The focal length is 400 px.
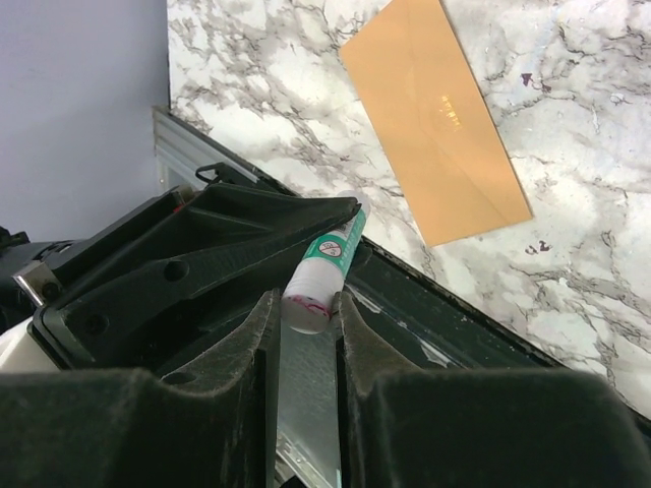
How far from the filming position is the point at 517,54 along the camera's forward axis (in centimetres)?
29.9

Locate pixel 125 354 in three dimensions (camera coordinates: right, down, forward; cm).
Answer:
(-7.7, 4.1, 15.0)

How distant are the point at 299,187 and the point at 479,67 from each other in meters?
0.261

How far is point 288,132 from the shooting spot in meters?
0.493

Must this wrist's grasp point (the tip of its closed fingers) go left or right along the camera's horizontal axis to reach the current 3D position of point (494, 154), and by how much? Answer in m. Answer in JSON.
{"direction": "right", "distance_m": 0.146}

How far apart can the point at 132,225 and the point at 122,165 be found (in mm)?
607

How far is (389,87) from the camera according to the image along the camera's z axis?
37.7cm

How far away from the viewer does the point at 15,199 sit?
603 mm

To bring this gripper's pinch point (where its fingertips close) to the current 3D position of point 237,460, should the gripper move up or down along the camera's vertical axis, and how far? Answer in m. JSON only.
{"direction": "down", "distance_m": 0.020}

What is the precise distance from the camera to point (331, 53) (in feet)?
1.346

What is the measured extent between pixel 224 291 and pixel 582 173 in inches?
10.95

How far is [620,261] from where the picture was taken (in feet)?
0.989

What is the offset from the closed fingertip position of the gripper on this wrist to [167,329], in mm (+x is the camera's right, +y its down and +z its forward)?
(-61, 15, 15)

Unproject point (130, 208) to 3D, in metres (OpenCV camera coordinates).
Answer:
(-0.380, -0.073, 0.761)

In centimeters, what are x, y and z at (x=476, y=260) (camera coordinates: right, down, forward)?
(14.2, 1.3, 38.3)

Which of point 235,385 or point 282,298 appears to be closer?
point 235,385

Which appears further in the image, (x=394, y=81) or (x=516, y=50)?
(x=394, y=81)

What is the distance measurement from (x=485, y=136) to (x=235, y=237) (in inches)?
9.70

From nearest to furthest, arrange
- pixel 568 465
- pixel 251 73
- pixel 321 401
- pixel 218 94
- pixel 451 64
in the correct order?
pixel 568 465, pixel 451 64, pixel 251 73, pixel 218 94, pixel 321 401

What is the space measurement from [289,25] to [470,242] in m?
0.303

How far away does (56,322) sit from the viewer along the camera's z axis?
0.133m

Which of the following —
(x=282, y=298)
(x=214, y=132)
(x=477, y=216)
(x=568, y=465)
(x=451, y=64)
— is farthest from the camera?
(x=214, y=132)

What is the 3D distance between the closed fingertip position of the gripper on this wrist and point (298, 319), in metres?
0.009

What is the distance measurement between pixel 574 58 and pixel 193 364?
321mm

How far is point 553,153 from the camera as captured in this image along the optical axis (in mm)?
306

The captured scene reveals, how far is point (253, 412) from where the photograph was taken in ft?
0.287
